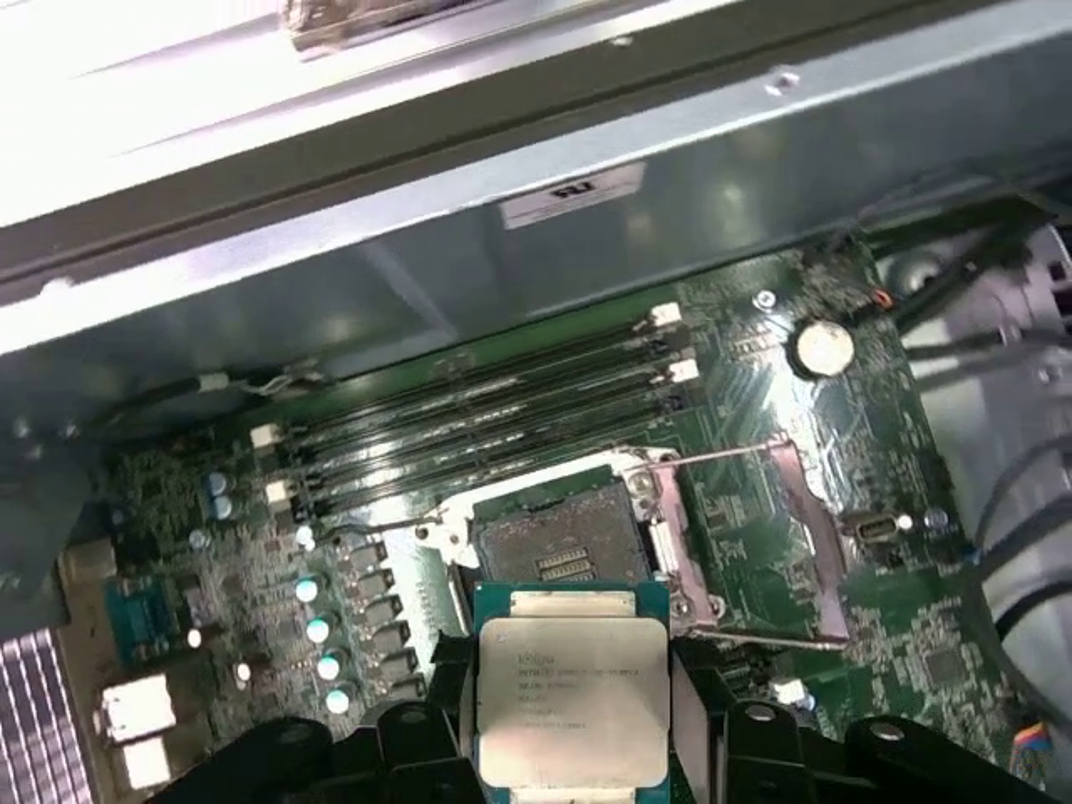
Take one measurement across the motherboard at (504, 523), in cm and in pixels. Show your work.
Real size: about 30.6 cm
Edges: (91, 543), (951, 503)
Size in the image = sqrt((951 - 91)^2 + (543 - 503)^2) = 861 px
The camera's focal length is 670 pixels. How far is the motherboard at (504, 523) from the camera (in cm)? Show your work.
Distance from the camera = focal length * real size / size in the image = 670 * 30.6 / 861 = 23.8 cm
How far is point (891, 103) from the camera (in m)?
0.11
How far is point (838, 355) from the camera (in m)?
0.24
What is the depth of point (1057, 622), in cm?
25.0
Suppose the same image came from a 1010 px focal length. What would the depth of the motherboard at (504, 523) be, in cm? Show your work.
Distance from the camera = focal length * real size / size in the image = 1010 * 30.6 / 861 = 35.9 cm
